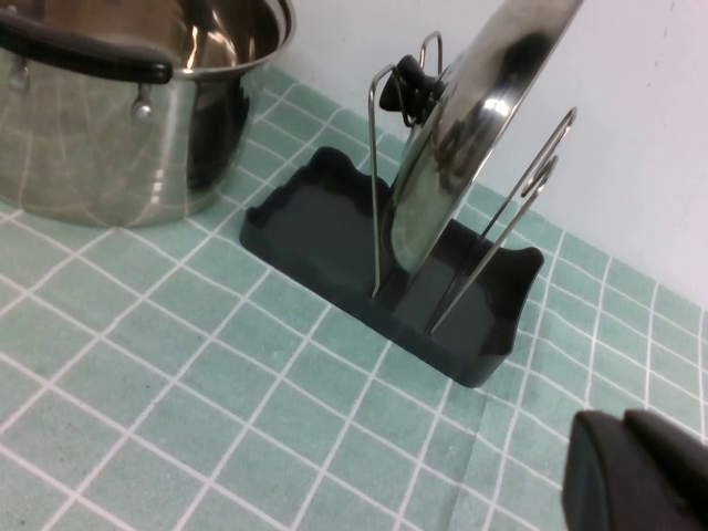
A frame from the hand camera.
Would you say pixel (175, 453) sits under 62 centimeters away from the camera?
yes

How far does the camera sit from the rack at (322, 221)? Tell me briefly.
It's 51.5 centimeters away.

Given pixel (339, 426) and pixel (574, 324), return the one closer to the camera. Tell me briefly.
pixel (339, 426)

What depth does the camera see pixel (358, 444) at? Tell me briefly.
That's 39.0 centimeters.

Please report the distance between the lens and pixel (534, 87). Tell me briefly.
Depth: 56.6 centimeters.

